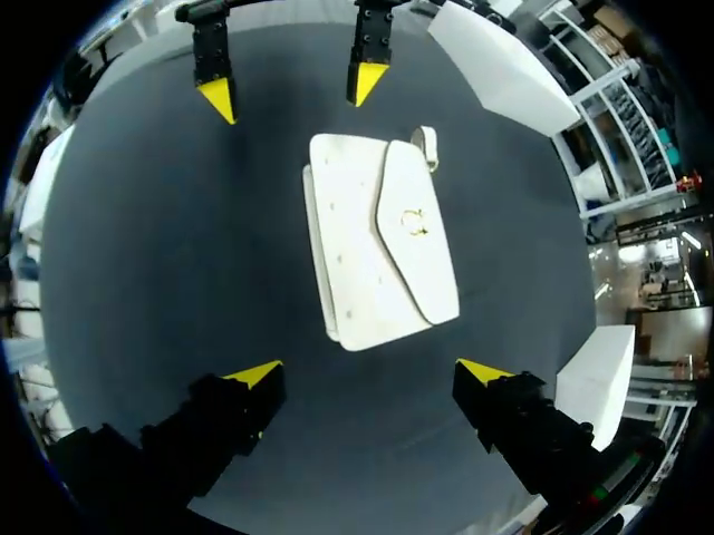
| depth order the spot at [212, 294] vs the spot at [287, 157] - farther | the spot at [287, 157] |
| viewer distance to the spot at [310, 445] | 213 mm |
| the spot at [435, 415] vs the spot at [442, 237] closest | the spot at [442, 237] |
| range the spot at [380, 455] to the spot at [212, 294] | 271 mm |
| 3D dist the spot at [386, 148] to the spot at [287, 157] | 116 mm |
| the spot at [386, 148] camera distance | 218 mm |
